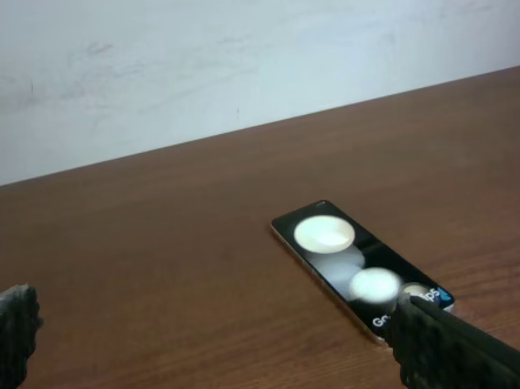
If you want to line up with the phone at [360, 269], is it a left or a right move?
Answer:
right
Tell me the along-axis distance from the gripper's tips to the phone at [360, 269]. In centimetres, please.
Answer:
18.5
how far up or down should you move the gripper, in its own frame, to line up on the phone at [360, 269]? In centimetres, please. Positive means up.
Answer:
-14.0
